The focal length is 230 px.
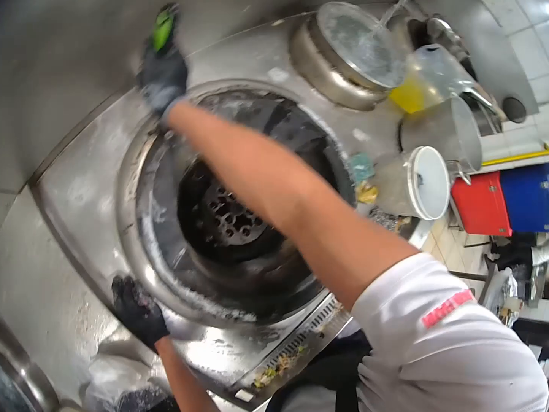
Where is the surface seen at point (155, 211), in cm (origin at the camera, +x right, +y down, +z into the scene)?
(-19.9, 0.9, 35.5)

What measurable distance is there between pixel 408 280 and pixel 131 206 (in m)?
0.392

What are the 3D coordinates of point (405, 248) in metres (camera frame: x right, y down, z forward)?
(0.104, 0.033, 0.162)

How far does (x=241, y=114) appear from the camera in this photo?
427mm

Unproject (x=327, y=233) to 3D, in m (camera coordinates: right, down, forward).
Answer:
(0.044, 0.023, 0.188)

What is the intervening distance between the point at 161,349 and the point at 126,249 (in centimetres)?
23.3

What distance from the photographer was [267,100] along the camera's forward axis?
1.374 ft

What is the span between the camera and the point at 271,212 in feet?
0.773

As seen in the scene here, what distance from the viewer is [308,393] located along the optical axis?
0.800 ft

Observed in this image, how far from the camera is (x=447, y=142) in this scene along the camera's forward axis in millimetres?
604

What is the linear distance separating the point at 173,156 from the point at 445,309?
0.428 metres

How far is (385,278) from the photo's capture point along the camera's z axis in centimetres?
14.3

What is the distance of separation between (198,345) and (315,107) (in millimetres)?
943

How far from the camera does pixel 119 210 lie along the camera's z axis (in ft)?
1.131

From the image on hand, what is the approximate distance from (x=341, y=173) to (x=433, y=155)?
0.473 m

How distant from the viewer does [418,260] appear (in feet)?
0.480

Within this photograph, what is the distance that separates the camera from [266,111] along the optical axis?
17.30 inches
